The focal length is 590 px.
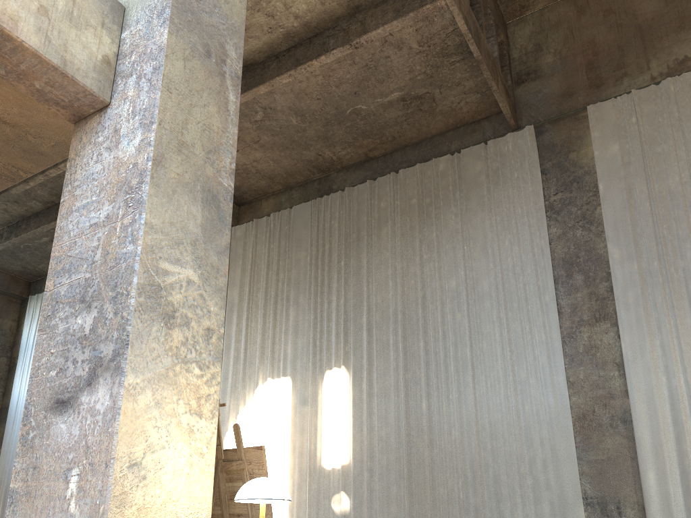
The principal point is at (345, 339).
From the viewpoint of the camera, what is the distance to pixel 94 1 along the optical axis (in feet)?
10.9

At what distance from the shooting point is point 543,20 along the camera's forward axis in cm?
1227

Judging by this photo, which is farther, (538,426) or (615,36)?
(615,36)

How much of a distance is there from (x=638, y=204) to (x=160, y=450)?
980cm

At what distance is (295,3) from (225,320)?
285 inches

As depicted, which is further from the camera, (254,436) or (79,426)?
(254,436)

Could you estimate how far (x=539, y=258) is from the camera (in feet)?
35.1

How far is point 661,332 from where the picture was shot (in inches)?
367

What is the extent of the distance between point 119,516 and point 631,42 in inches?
489

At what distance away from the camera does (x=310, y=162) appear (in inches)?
543

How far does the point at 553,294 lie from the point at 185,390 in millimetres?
8769

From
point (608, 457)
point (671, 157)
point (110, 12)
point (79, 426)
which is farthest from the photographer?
point (671, 157)

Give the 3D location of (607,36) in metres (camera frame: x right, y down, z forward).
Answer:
(5.04, -5.82, 11.40)

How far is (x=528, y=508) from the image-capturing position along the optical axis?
9.59m

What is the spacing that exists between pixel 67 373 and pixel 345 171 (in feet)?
39.3

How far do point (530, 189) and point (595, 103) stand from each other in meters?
1.95

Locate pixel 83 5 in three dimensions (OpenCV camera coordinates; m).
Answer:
(-1.44, -1.83, 3.25)

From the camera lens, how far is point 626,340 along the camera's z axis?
9524 millimetres

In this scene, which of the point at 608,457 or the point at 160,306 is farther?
the point at 608,457

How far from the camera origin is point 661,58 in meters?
10.7

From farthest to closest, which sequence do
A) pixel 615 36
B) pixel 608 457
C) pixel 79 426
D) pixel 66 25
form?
1. pixel 615 36
2. pixel 608 457
3. pixel 66 25
4. pixel 79 426

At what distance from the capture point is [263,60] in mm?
10852

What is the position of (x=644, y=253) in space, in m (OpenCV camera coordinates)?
(4.95, -1.41, 9.84)
